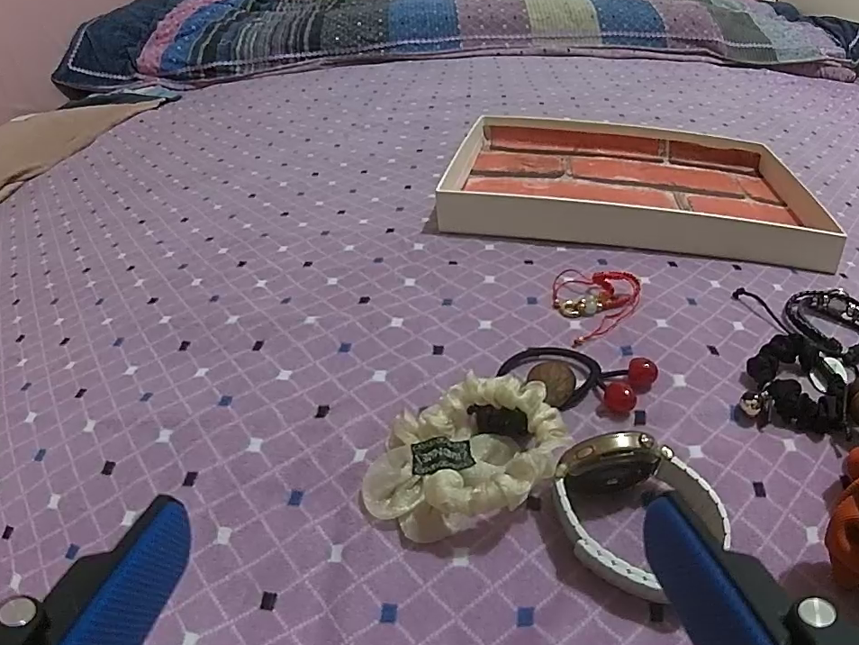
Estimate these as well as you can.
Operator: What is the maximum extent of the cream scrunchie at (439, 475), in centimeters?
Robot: Roughly 8.9 centimeters.
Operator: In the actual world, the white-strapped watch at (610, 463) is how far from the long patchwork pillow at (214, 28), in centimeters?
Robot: The distance is about 149.0 centimeters.
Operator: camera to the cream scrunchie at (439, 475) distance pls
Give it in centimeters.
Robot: Depth: 21.1 centimeters.
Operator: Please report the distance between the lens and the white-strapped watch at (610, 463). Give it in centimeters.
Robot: Roughly 20.6 centimeters from the viewpoint.
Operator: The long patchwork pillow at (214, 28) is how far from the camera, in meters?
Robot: That's 1.256 meters.
